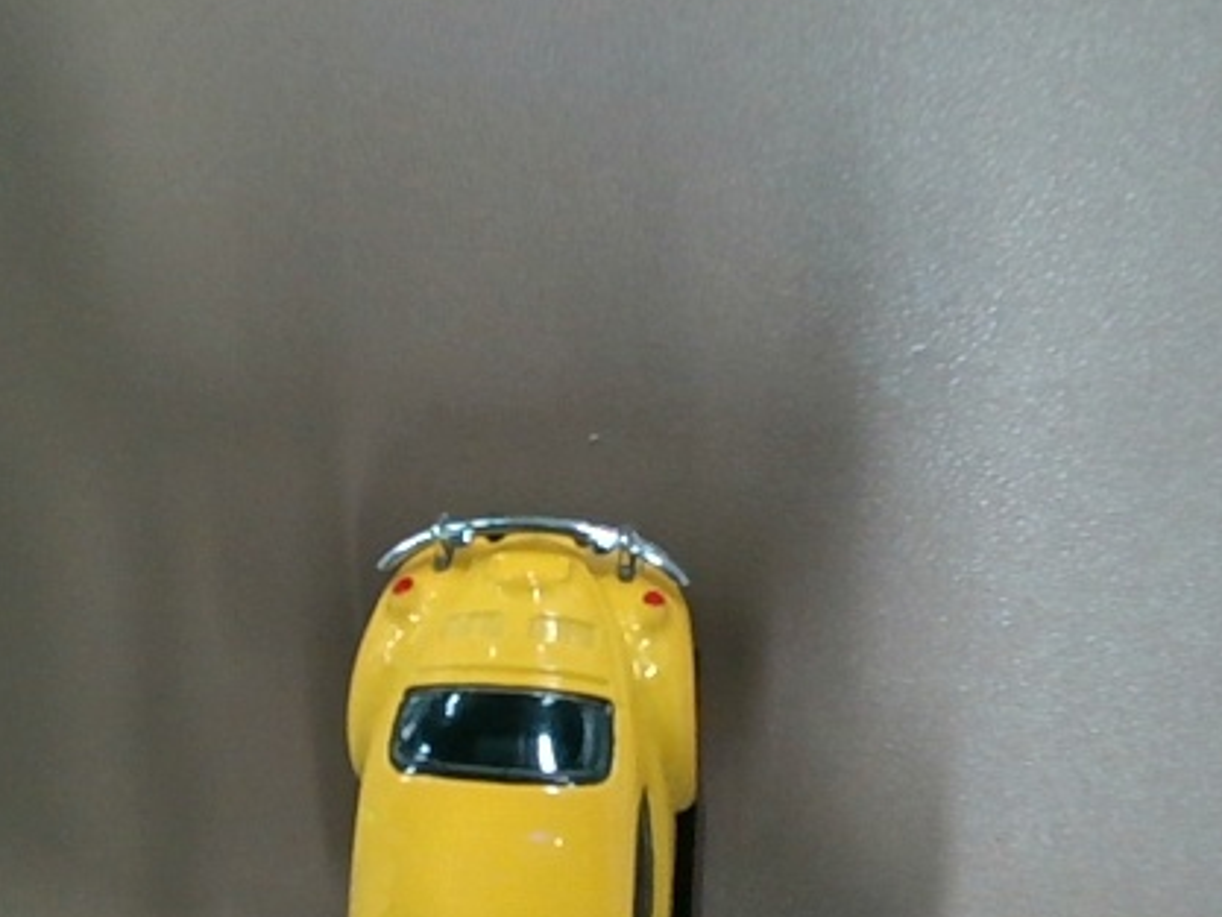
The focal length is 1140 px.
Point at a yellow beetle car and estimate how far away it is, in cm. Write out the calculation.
Location: (520, 707)
Endpoints: (350, 890), (672, 890)
Size in the image = 672 - 350 = 322 px
Real size ≈ 3.9 cm
Depth = focal length × real size / size in the image = 1140 × 3.9 / 322 = 13.8 cm
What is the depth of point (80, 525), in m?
0.167
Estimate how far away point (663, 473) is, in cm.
15.4
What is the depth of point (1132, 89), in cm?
13.9
